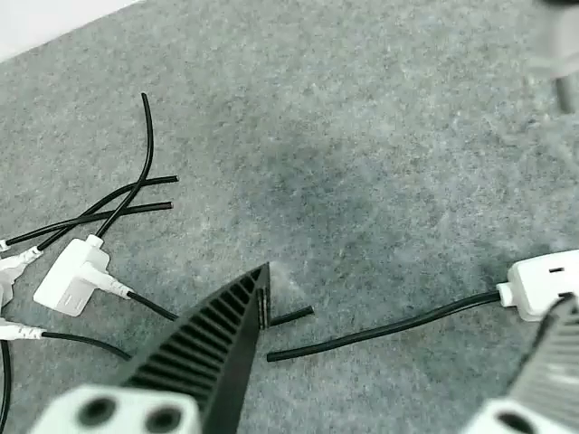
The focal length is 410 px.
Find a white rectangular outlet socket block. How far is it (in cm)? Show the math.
Position in the image: (65, 293)
Edges: (54, 309), (98, 237)
Apparent span = √((98 − 54)² + (309 − 237)²) = 84 px
Physical span ≈ 5.6 cm
Depth = focal length × physical span ÷ apparent span = 410 × 5.6 ÷ 84 = 27.3 cm
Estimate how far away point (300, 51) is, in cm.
33.1
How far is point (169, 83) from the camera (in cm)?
36.1
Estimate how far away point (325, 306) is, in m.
0.242
